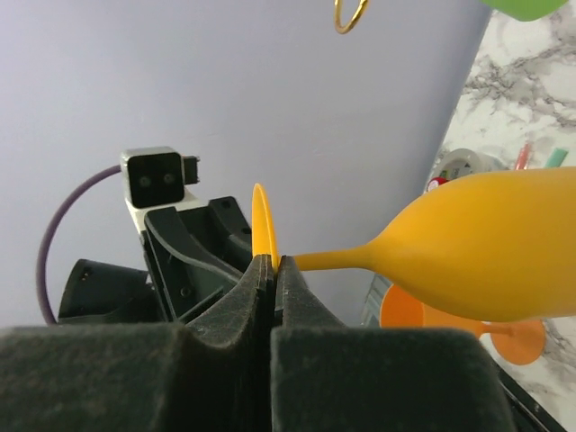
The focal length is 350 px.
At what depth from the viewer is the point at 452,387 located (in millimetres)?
29

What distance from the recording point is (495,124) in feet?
1.705

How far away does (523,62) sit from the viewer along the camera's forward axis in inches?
19.30

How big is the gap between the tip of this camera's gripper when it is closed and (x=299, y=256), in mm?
17

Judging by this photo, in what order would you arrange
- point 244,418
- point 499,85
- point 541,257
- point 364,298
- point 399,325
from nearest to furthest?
point 244,418 < point 541,257 < point 399,325 < point 499,85 < point 364,298

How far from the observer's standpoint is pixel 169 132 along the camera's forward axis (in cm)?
58.2

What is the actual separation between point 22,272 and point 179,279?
559 millimetres

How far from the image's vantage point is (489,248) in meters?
0.153

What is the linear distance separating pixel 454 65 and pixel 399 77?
0.107 m

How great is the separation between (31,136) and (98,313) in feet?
1.392

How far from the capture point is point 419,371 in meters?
0.030

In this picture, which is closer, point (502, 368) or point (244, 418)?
point (244, 418)

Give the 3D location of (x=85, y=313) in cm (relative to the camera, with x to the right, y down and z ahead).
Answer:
(-16.0, 7.4, 27.2)

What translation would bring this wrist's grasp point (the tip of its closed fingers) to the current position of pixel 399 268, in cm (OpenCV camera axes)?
(5.7, 0.4, 1.8)

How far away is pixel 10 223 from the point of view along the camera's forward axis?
584 millimetres

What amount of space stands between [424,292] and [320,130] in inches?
19.66

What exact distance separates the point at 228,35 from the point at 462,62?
0.416m

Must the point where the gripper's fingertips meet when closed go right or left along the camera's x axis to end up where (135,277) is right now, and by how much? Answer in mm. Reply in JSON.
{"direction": "left", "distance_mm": 126}

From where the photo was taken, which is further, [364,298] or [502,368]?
[364,298]

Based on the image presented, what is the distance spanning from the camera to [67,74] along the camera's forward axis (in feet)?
1.732

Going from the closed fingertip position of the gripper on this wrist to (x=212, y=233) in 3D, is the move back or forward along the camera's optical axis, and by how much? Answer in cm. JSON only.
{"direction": "forward", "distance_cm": 10.8}

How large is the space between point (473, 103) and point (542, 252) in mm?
508

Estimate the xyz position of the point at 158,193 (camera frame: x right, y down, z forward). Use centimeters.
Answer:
(-10.2, -1.9, 27.2)

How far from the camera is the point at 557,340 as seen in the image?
14.99 inches

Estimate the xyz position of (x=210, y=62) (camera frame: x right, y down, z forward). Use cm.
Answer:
(-12.8, -24.8, 55.9)

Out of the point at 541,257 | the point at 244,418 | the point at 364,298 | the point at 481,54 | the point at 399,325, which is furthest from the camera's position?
the point at 364,298

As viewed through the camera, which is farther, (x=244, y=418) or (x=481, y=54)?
(x=481, y=54)
